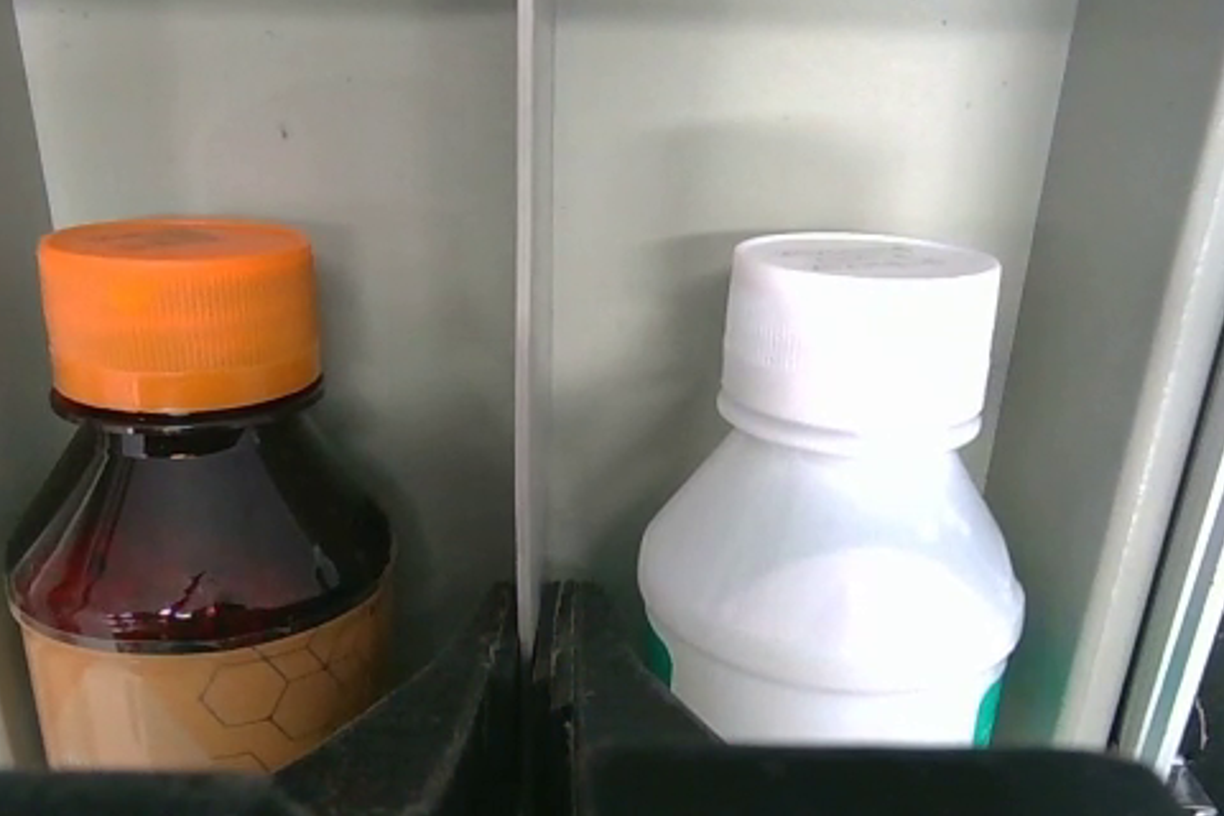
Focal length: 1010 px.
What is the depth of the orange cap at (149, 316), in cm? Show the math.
Actual size ≈ 2.6 cm
Edge pixels: (49, 326), (313, 302)
Size in the image = √((313 − 49)² + (326 − 302)²) = 265 px
Distance = focal length × actual size / size in the image = 1010 × 2.6 / 265 = 9.9 cm
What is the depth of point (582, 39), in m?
0.126
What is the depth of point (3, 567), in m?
0.120
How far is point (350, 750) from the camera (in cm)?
8.3
